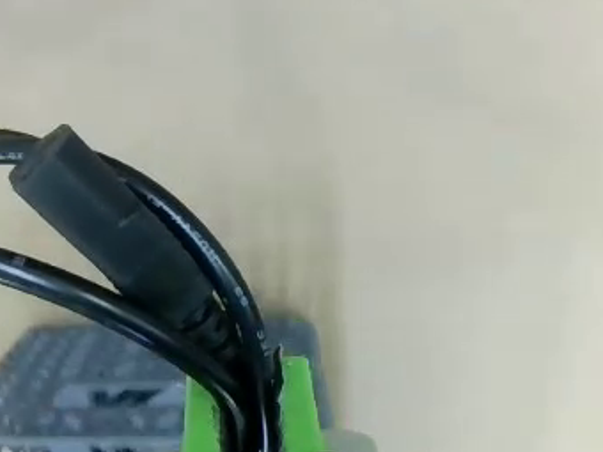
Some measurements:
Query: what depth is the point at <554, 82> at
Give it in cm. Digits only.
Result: 34.3
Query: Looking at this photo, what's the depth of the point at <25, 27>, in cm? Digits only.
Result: 32.2
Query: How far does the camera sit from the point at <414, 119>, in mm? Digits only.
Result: 350
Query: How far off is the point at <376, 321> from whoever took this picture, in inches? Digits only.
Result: 15.7
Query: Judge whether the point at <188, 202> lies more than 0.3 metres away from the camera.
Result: yep
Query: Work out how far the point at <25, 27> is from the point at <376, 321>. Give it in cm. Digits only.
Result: 27.3
